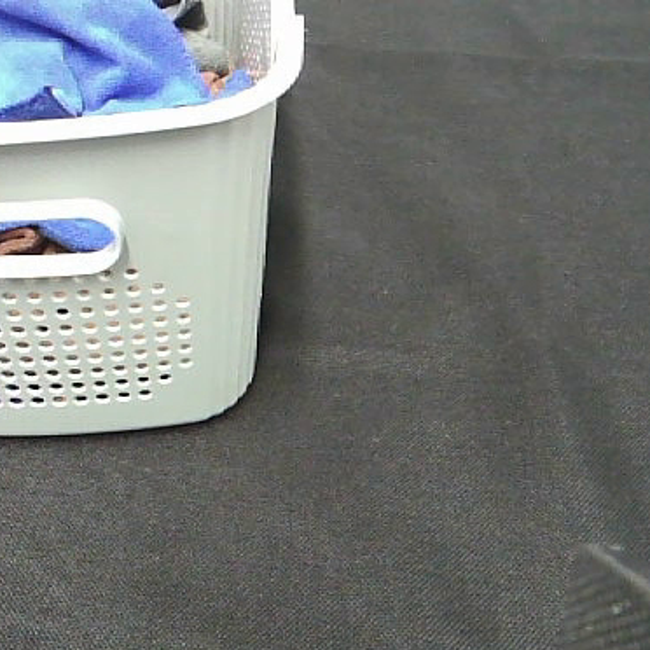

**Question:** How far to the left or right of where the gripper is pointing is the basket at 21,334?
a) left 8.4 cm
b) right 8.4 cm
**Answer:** a

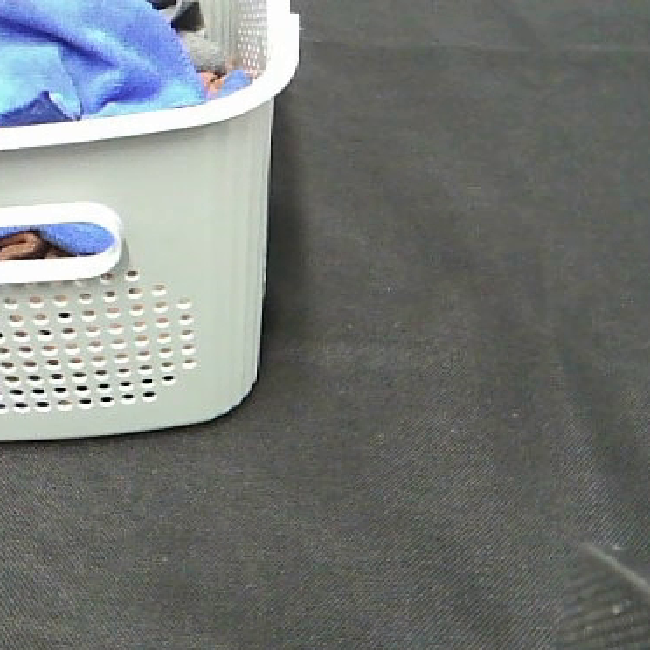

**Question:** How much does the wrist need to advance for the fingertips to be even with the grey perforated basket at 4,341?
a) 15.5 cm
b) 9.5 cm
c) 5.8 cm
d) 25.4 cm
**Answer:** d

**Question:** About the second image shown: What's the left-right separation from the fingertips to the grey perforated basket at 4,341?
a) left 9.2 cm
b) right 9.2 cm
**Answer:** a

